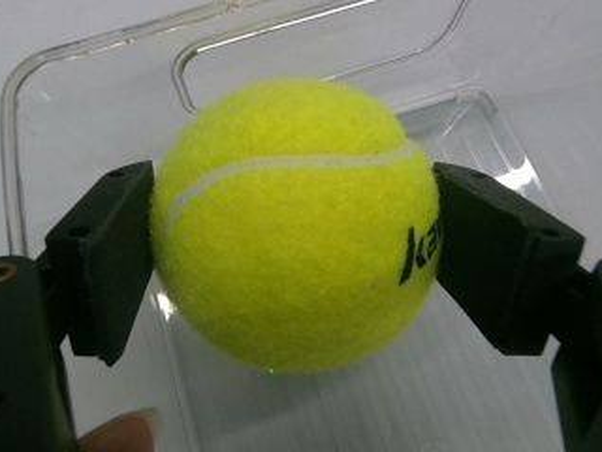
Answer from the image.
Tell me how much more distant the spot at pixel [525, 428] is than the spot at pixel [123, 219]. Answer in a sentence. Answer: The extra depth of the spot at pixel [525, 428] over the spot at pixel [123, 219] is 6 centimeters.
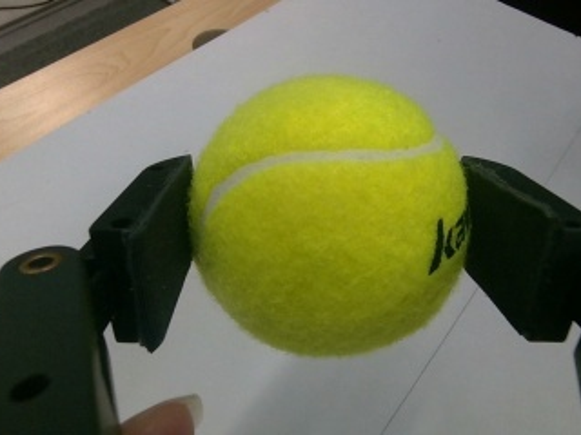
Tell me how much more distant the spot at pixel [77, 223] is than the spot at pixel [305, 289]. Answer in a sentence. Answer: The extra depth of the spot at pixel [77, 223] over the spot at pixel [305, 289] is 19 centimeters.
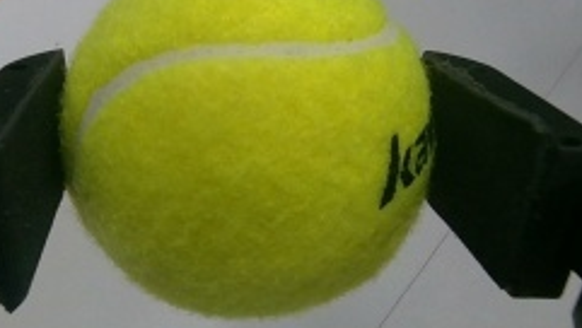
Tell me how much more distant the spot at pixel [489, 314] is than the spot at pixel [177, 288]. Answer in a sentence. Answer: The extra depth of the spot at pixel [489, 314] over the spot at pixel [177, 288] is 19 centimeters.
